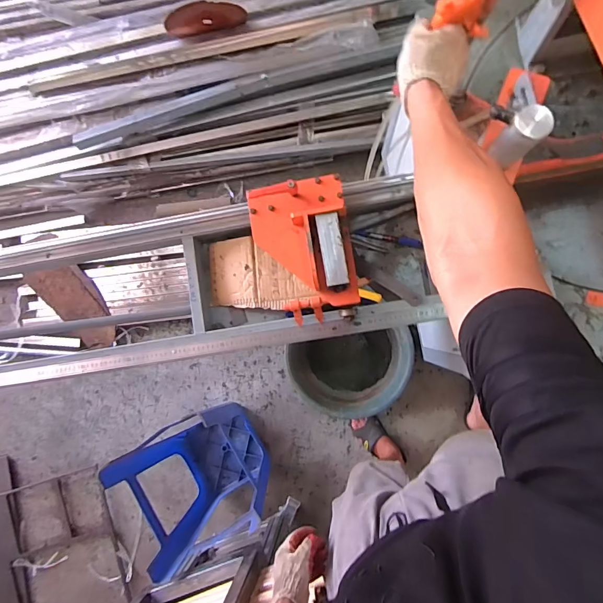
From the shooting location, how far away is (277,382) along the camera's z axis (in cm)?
141.0

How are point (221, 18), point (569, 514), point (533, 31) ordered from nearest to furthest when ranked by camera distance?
point (569, 514) → point (533, 31) → point (221, 18)

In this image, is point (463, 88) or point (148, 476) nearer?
point (463, 88)

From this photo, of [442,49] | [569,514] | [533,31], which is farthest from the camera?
[533,31]

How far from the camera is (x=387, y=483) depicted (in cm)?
84.7

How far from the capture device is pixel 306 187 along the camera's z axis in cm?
73.1

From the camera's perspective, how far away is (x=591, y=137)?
2.279ft

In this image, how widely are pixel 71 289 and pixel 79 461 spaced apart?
2.064ft

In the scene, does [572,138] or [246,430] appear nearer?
[572,138]

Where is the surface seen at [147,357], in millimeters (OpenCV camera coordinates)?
(-318, 116, 820)

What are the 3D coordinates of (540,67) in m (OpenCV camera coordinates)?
(0.418, -0.410, 0.697)

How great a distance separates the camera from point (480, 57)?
28.57 inches

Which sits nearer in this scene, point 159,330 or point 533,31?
point 533,31

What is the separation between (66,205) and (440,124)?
1.468 m

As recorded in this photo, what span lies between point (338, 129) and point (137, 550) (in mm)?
1624

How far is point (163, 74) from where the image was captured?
4.392 feet

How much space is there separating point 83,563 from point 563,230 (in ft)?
5.683

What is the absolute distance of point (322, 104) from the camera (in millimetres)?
1347

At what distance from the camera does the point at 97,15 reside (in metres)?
1.381

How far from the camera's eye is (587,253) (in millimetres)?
691

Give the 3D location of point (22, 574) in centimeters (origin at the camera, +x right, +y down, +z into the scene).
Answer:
(-97.7, 95.5, 139.2)

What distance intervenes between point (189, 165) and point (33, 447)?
114.8 cm

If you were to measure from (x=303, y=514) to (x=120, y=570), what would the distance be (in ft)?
2.176
